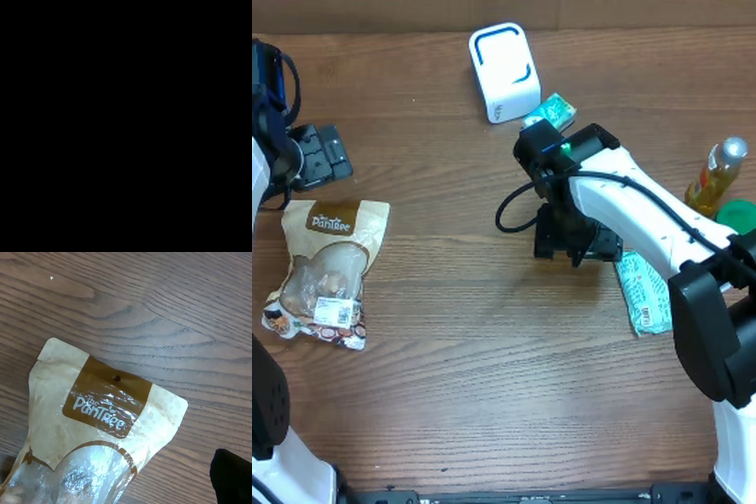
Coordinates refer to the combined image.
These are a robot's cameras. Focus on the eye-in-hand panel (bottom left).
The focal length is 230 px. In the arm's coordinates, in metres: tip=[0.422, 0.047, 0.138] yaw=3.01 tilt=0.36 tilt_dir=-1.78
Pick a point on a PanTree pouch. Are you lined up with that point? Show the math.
PanTree pouch: at (100, 413)
Going straight down, the gripper lands at: (96, 402)
Error right in the image ≈ 0.004 m
Error up in the image ≈ -0.012 m
Image right, in the arm's axes = (cos(yaw), sin(yaw)) = (cos(3.01), sin(3.01)) = (-0.991, 0.131)
Image up, in the arm's axes = (-sin(yaw), cos(yaw)) = (-0.131, -0.991)
Move = error right × image right + error up × image up = 0.004 × (-0.991, 0.131) + (-0.012) × (-0.131, -0.991) = (-0.002, 0.012) m
New position = tip + move = (0.422, 0.047) + (-0.002, 0.012) = (0.420, 0.059) m
Distance to move = √((-0.002)² + 0.012²) = 0.012 m
Lined up (within 0.02 m)? 0.012 < 0.02, so yes
